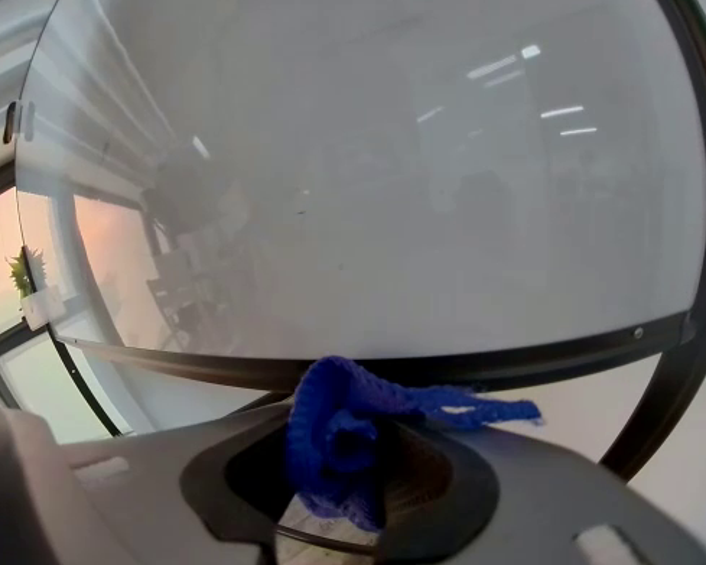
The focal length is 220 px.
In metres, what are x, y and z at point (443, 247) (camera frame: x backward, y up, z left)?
(-0.073, 0.012, -0.032)

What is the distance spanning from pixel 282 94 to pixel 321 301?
0.272 feet

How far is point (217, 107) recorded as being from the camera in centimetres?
7.1

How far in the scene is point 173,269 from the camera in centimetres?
10.2

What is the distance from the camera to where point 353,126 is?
0.219 ft

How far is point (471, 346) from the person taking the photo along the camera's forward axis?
0.082 meters

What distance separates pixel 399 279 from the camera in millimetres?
80

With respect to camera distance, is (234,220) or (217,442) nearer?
(217,442)

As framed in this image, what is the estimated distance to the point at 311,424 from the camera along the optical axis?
0.077 metres

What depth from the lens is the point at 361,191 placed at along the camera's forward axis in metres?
0.072

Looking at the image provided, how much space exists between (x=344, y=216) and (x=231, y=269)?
5.9 centimetres

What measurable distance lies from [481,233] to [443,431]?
2.81 inches

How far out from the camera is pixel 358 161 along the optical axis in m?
0.069

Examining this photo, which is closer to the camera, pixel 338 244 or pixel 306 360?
pixel 338 244

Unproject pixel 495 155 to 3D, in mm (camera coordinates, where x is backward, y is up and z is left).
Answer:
(-59, 42, -47)

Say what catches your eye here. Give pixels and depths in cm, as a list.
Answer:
- bunched blue cloth (338, 445): 8.2 cm

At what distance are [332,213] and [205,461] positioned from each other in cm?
9.2
